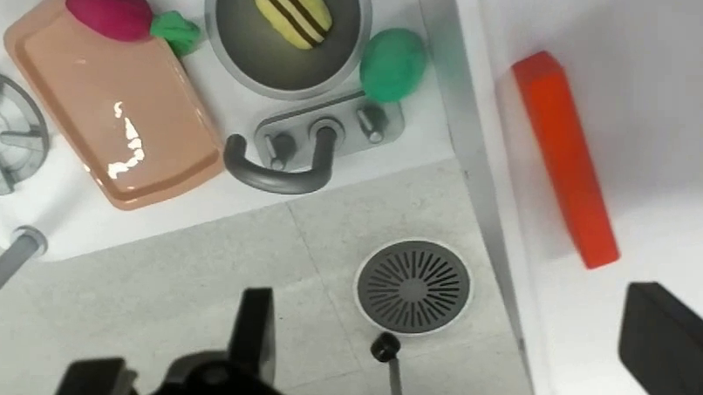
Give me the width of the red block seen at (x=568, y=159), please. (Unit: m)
0.018 m
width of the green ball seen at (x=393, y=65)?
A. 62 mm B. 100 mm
A. 62 mm
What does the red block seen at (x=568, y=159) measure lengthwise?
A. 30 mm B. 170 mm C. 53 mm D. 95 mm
D. 95 mm
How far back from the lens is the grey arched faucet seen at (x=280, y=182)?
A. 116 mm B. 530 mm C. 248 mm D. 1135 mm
B. 530 mm
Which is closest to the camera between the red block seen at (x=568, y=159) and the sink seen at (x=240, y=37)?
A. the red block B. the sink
A. the red block
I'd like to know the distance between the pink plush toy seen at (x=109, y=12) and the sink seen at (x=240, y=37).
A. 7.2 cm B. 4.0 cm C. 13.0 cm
C. 13.0 cm
